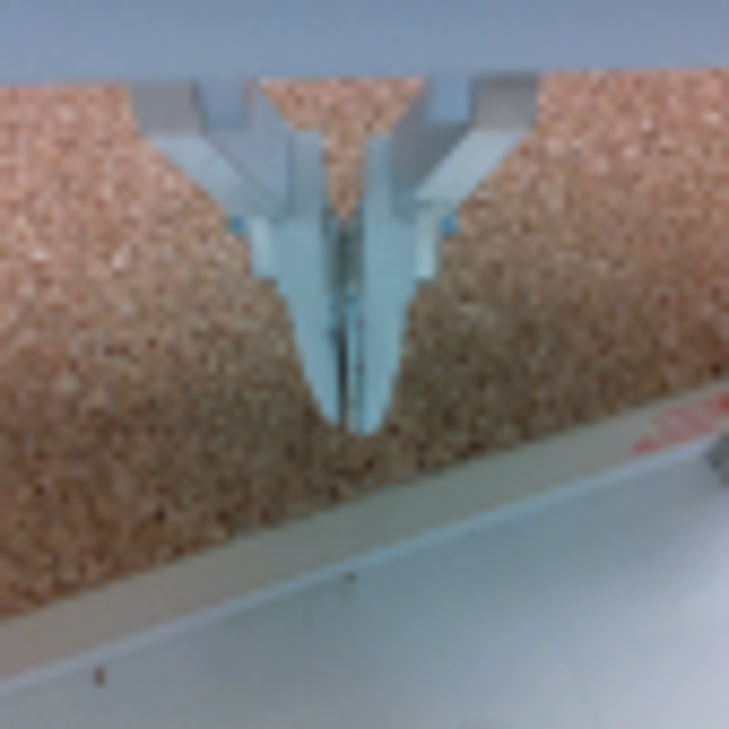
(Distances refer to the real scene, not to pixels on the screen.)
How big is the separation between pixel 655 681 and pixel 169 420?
0.169m

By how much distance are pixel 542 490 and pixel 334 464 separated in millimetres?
58

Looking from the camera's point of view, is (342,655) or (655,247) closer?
(655,247)

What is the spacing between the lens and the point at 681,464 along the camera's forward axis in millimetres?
308

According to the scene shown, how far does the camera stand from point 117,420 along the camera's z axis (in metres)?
0.203

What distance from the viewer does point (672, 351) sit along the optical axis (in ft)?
0.687

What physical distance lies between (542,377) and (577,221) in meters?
0.045

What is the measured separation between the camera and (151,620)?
0.672 feet

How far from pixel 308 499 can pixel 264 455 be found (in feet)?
0.046

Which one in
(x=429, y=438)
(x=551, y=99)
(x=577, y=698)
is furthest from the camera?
(x=577, y=698)

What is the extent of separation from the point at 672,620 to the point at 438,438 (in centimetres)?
13.0

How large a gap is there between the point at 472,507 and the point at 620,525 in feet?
0.331

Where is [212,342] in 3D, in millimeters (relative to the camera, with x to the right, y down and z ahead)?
(-37, -5, 212)

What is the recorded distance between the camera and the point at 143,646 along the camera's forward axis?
0.259 meters

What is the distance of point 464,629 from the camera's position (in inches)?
10.77

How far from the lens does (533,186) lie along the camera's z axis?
0.231 metres

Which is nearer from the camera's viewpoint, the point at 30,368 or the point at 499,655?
the point at 30,368

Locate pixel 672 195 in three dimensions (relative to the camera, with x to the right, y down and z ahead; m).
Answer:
(0.075, -0.043, 0.229)

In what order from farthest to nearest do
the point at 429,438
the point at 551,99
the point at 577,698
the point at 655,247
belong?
the point at 577,698
the point at 551,99
the point at 655,247
the point at 429,438

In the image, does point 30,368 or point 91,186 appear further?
point 91,186

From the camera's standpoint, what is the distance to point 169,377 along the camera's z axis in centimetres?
20.8

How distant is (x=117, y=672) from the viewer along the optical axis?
0.254 meters

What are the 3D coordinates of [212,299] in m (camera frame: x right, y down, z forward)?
(-0.038, -0.016, 0.217)
